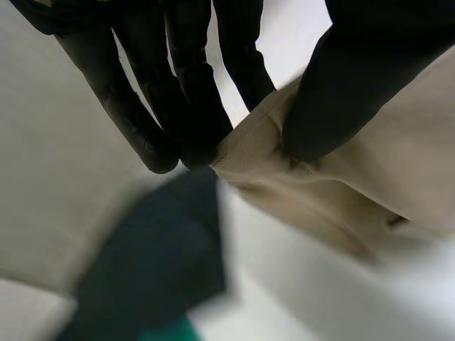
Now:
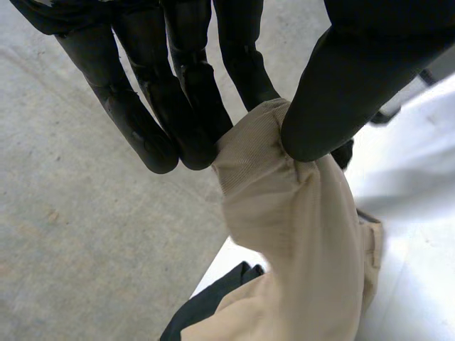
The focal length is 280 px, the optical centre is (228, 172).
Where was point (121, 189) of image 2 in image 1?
[52, 50]
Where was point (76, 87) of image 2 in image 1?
out of view
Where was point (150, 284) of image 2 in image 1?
[96, 169]
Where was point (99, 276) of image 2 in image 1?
[33, 156]
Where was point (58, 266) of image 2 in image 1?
out of view
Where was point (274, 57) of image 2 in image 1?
out of view
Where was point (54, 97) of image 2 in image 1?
out of view
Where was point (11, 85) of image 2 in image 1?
out of view
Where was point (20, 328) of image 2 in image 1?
out of view
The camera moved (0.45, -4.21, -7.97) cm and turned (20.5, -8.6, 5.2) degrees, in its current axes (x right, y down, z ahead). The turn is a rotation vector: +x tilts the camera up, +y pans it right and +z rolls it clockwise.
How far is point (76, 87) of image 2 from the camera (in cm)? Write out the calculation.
Match in image 1: out of view, so can't triangulate
Estimated depth ≈ 71.9 cm
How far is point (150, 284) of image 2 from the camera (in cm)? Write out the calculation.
Match in image 1: (96, 169)
Lens distortion: small
Without the rotation = (96, 169) rotated by (-20.5, 8.6, -5.2) degrees = (142, 281)
Shift in x = 142 − 150 = -8 px, too small to triangulate
Estimated depth ≈ 73.6 cm
